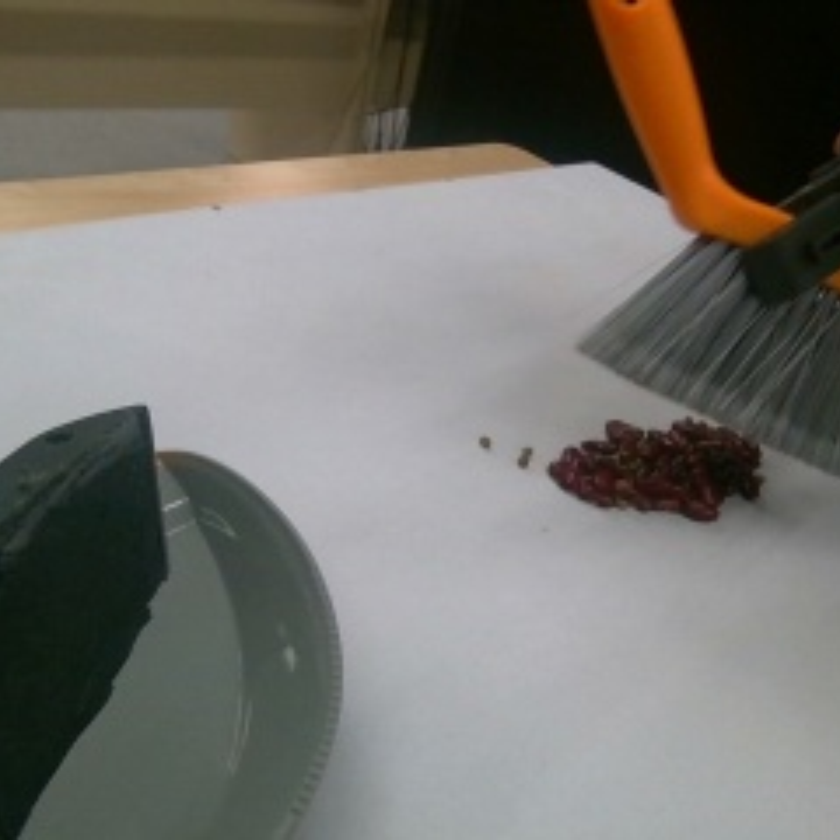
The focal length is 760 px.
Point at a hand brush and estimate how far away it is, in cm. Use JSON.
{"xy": [792, 369], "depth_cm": 27.5}
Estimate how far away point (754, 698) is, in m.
0.243
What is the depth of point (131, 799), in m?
0.175
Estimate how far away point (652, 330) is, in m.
0.271
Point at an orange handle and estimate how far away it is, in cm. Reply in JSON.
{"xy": [715, 211], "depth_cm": 26.3}
